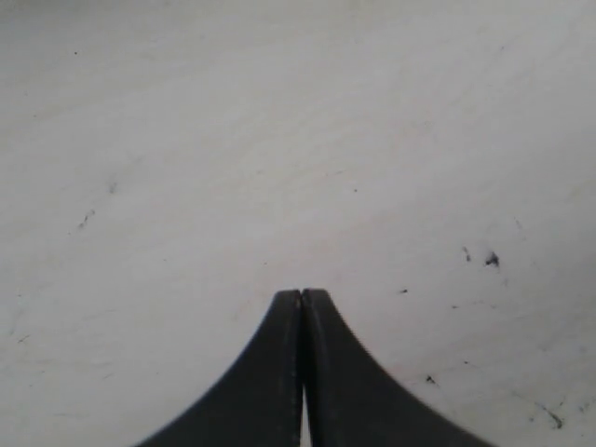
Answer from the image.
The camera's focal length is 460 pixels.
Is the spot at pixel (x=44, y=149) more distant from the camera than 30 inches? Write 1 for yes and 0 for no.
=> 0
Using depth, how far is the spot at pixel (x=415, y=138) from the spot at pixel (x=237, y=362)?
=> about 8.2 inches
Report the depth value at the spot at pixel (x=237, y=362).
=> about 3.2 inches
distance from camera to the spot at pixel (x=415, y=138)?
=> about 10.4 inches
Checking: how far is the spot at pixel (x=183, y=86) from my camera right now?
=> about 10.9 inches
